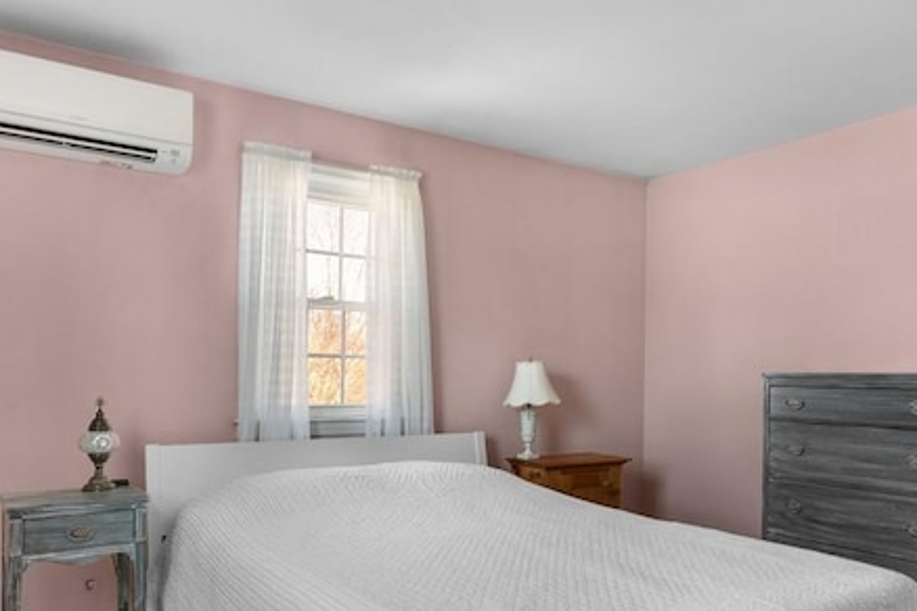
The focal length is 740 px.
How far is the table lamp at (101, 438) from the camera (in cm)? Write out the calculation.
Endpoints: (99, 397), (99, 491)
True span ≈ 32.1 cm
Span in the image = 491 - 397 = 94 px
Depth = focal length · true span / span in the image = 740 · 32.1 / 94 = 252.7 cm
